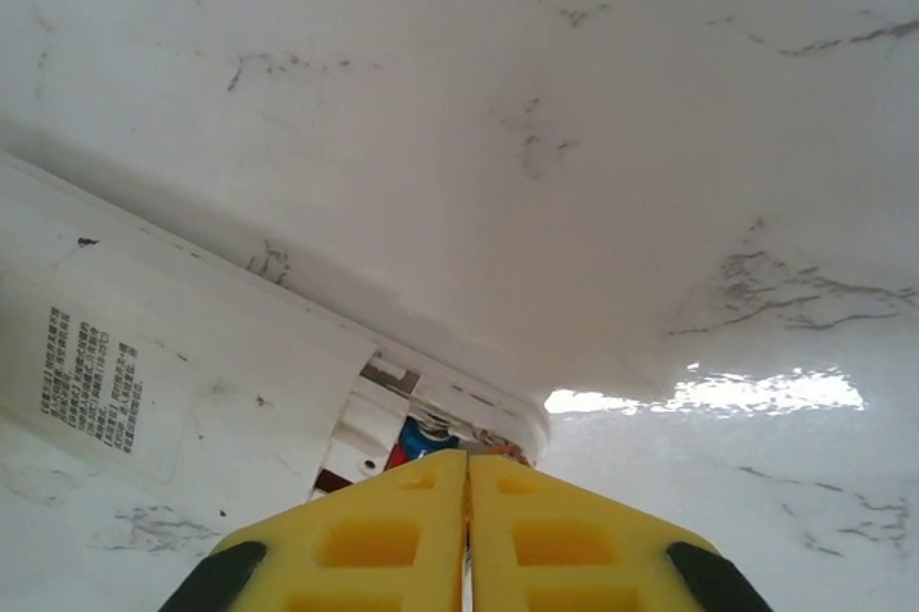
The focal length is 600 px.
- gripper has to go right for the battery at x=410, y=439?
1. Yes
2. No
- 2. No
- What forward advance puts the fingertips level with the battery at x=410, y=439?
- 0.5 inches.
